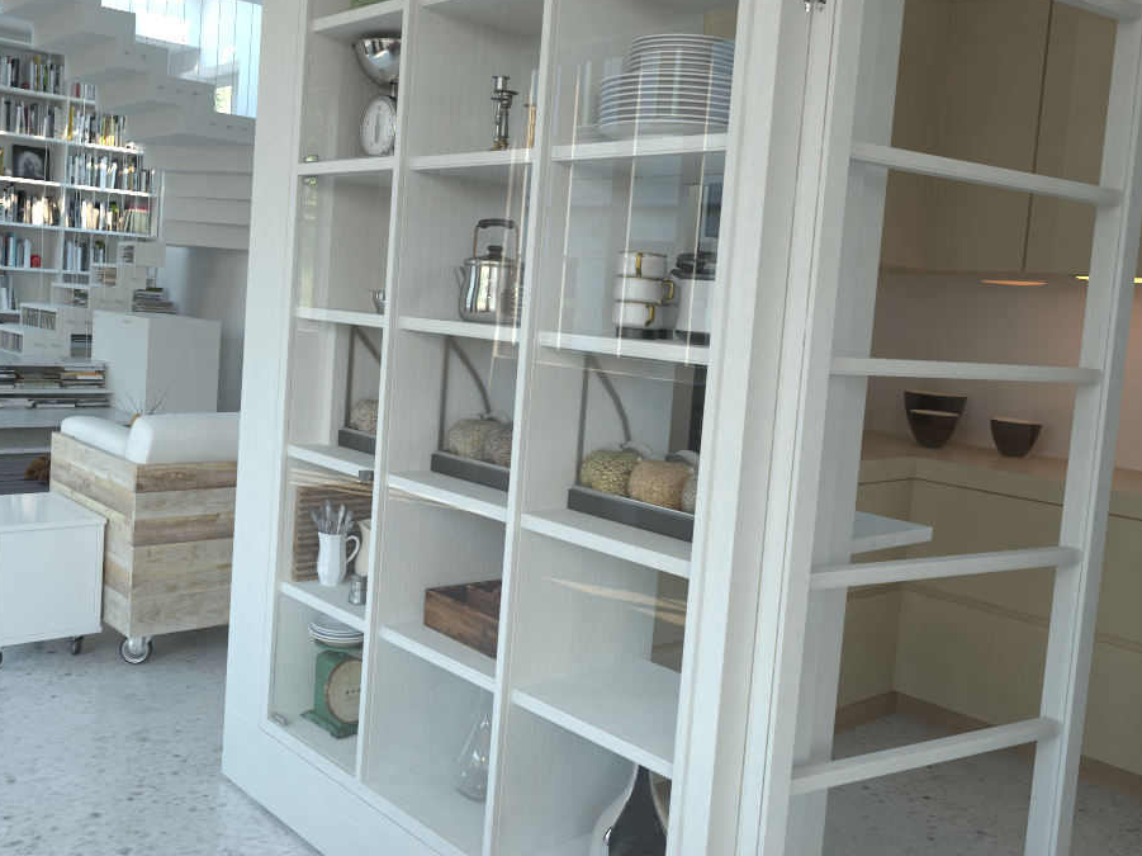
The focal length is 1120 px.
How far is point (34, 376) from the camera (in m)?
7.795
